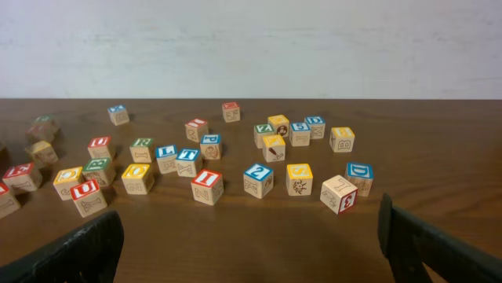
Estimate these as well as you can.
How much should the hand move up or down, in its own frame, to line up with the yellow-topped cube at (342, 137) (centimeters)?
Move the gripper 9.2 cm down.
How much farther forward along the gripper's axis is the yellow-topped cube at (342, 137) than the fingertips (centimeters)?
29.7 cm in the pointing direction.
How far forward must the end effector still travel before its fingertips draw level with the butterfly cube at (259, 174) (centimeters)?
Roughly 21.0 cm ahead of the tips.
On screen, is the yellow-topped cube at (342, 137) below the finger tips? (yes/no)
No.
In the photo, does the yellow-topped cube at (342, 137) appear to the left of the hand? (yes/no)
No.
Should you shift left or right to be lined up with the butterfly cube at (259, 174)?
Pretty sure it's right.
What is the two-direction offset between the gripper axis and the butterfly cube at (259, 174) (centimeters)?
Go 1.2 cm right and 10.5 cm down.
